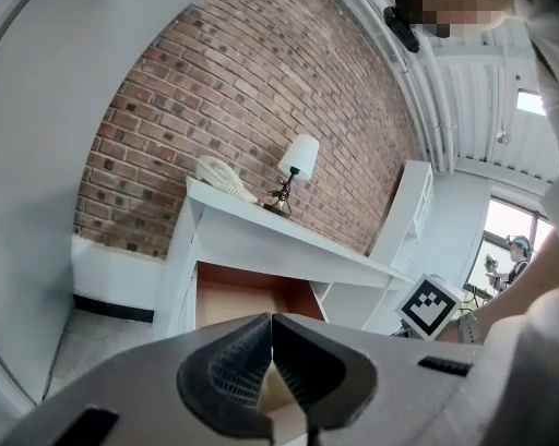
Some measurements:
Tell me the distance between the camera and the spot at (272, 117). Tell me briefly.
0.720 meters.
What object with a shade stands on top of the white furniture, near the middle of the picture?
A small table lamp
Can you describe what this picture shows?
A wide-angle view past dark gripper fingers shows white furniture with an open drawer and a lamp on top, in front of a brick wall, with a person partly visible at the right.
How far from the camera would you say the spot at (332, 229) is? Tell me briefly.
That's 1.199 meters.
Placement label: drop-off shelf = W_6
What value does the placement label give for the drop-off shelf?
W_6
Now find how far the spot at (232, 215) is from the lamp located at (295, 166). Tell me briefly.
About 0.550 meters apart.
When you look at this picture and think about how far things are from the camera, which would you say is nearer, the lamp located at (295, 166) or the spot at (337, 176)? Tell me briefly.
The lamp located at (295, 166) sits closer.
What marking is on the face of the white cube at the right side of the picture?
It has a black-and-white square marker pattern, like a fiducial tag.
